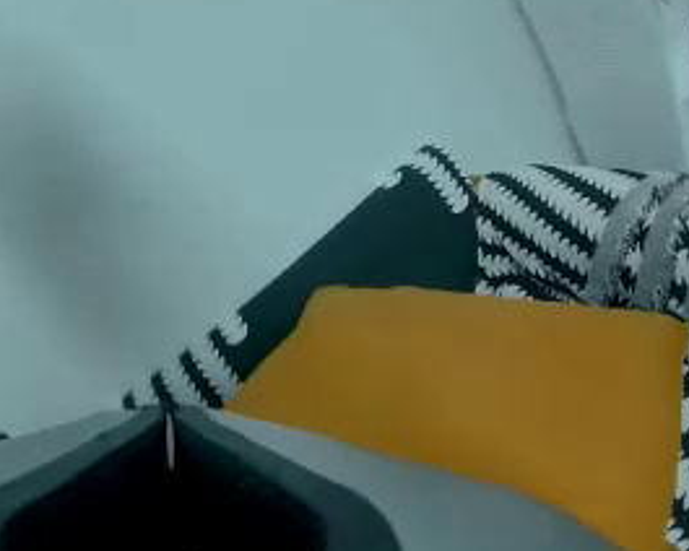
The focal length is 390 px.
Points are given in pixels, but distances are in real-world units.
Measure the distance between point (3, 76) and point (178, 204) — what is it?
366mm

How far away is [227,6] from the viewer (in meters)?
0.555

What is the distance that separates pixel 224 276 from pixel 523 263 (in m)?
0.525

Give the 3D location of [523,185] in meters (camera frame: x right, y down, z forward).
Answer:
(0.318, -0.145, 0.717)

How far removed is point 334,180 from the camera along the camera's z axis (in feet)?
2.403

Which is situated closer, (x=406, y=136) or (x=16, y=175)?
(x=16, y=175)

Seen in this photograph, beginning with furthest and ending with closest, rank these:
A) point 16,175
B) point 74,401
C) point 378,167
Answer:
1. point 378,167
2. point 74,401
3. point 16,175

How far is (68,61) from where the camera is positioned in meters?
0.446

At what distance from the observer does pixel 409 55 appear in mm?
755

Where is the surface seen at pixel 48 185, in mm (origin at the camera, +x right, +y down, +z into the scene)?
(-452, -136, 481)

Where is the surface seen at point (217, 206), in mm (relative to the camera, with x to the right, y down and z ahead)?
(-208, -115, 634)

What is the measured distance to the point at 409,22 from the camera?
73.9 centimetres

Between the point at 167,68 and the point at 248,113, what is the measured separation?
0.157 meters

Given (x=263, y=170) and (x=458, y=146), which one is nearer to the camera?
(x=263, y=170)

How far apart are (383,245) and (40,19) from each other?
2.317ft

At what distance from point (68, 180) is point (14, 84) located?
0.187m

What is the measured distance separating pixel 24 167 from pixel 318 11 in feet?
1.940

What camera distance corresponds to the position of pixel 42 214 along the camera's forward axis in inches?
19.21

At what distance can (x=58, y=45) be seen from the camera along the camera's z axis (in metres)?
0.430

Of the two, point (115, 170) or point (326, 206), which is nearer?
point (115, 170)

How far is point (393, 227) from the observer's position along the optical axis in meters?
0.748

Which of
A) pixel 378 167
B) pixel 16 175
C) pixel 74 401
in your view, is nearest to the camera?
pixel 16 175

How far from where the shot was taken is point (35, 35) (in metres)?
0.405
